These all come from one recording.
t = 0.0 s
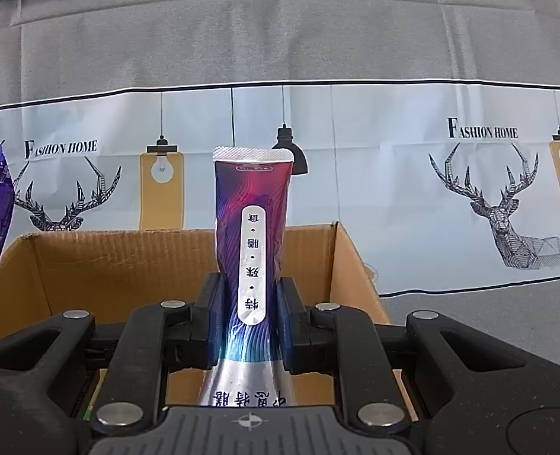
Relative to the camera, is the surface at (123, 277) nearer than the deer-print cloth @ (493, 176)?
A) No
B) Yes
B) Yes
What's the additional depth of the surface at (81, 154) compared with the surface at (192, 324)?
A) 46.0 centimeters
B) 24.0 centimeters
A) 46.0 centimeters
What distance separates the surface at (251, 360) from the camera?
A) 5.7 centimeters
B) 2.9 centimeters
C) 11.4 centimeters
C) 11.4 centimeters
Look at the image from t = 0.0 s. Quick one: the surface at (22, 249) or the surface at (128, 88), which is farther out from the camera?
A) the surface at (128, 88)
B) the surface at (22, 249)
A) the surface at (128, 88)
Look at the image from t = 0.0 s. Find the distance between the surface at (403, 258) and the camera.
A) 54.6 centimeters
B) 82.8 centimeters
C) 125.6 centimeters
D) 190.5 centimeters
A) 54.6 centimeters
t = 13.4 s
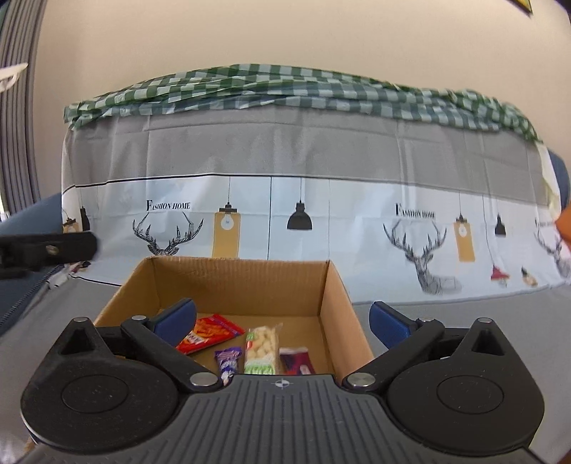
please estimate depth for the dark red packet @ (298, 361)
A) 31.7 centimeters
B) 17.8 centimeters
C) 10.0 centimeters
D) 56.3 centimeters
A) 31.7 centimeters
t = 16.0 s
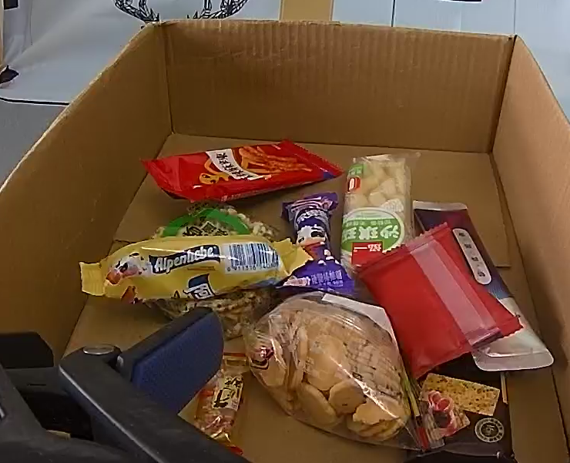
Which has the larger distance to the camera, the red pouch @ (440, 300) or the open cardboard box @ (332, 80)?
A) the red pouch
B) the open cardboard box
B) the open cardboard box
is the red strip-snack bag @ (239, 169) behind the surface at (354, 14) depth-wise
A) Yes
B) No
B) No
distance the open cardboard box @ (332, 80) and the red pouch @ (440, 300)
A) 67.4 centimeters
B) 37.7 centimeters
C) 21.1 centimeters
C) 21.1 centimeters
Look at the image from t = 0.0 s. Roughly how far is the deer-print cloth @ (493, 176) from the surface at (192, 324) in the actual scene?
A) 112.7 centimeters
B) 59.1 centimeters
B) 59.1 centimeters
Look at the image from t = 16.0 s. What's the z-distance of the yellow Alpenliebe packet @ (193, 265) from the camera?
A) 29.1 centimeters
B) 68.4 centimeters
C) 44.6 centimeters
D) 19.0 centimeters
A) 29.1 centimeters
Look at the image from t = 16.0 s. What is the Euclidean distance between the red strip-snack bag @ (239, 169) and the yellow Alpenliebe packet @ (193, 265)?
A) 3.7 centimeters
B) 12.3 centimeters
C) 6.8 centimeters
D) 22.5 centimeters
B) 12.3 centimeters
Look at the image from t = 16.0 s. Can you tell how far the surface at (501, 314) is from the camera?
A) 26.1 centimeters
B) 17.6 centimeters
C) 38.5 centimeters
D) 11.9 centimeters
A) 26.1 centimeters
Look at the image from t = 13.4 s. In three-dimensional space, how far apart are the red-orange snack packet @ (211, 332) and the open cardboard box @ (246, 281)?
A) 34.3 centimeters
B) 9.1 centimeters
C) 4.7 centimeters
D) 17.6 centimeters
B) 9.1 centimeters
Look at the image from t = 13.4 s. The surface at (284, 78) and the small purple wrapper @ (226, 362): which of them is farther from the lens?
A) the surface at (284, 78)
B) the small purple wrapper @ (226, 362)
A) the surface at (284, 78)
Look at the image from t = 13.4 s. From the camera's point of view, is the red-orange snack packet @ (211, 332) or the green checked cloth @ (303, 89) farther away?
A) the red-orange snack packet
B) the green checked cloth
B) the green checked cloth
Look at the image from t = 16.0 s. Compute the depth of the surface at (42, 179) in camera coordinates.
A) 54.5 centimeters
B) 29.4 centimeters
B) 29.4 centimeters
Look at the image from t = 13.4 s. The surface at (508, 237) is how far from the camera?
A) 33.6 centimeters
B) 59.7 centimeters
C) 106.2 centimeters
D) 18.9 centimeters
B) 59.7 centimeters
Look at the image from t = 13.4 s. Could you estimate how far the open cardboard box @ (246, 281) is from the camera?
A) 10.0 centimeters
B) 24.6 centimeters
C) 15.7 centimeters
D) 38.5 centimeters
D) 38.5 centimeters
